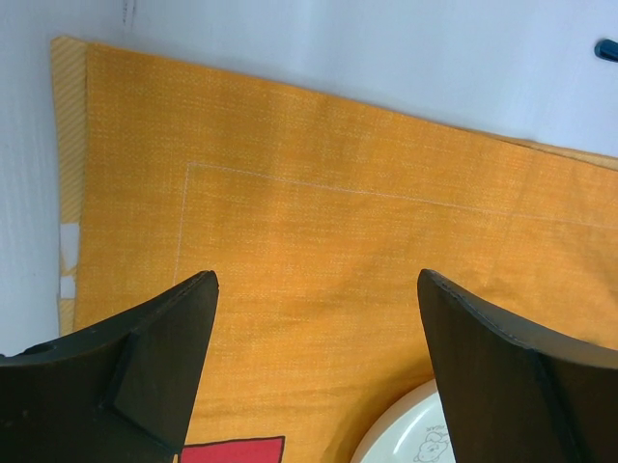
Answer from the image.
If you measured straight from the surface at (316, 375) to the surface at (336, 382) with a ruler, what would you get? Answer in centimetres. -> 1.9
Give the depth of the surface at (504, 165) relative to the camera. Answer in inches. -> 9.9
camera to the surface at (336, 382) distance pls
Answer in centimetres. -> 27.3
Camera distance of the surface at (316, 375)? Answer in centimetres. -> 26.5
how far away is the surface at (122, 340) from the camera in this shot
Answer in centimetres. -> 8.1
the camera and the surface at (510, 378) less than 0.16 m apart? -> Yes.
